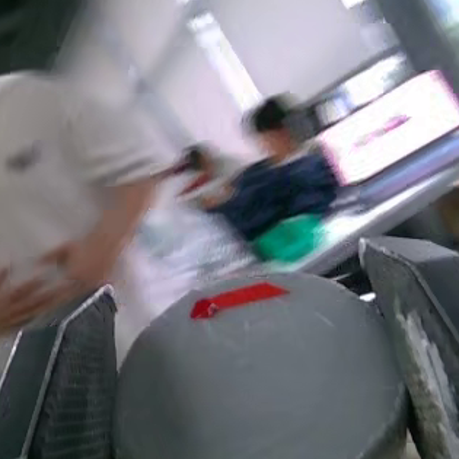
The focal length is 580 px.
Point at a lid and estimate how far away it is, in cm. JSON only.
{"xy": [258, 404], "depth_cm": 8.4}
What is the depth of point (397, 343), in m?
0.086
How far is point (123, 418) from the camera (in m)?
0.089
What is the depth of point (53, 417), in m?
0.071
